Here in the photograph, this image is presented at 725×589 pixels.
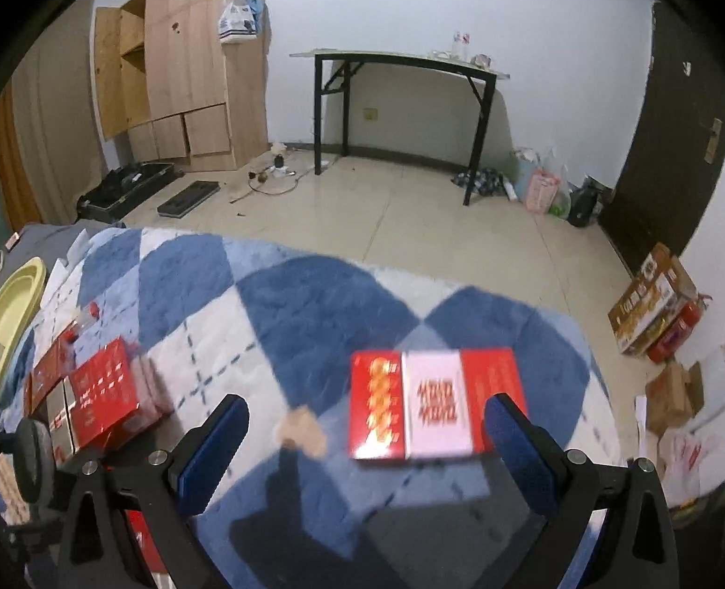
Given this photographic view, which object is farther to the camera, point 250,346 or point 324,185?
point 324,185

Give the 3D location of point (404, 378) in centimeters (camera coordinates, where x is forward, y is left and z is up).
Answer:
(13.1, -1.9, -3.9)

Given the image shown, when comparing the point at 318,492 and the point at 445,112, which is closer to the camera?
the point at 318,492

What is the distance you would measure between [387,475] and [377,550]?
39 millimetres

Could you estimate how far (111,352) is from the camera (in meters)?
0.121

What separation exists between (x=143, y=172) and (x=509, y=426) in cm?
202.3

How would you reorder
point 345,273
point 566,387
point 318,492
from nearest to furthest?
point 318,492 < point 566,387 < point 345,273

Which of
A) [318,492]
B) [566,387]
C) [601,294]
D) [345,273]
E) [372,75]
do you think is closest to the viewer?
[318,492]

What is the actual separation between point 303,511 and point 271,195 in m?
1.378

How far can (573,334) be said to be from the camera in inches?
7.46

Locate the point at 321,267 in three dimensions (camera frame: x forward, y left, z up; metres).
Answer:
(0.220, 0.031, 0.021)

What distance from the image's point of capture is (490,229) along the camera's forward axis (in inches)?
47.36

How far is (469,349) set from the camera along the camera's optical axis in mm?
170

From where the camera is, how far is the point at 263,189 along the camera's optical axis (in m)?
1.333

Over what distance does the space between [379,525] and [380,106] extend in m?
1.800

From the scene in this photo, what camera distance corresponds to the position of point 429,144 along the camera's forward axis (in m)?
1.536

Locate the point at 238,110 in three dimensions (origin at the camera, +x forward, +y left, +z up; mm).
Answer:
(1345, 706, 1070)

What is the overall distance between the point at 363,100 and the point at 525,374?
1.748 m

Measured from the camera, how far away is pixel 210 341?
0.175 meters

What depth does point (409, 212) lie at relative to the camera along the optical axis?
1.240 metres

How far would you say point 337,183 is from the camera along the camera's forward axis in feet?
4.563

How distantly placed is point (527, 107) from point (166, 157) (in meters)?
2.198

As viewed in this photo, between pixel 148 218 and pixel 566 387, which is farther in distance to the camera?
pixel 148 218
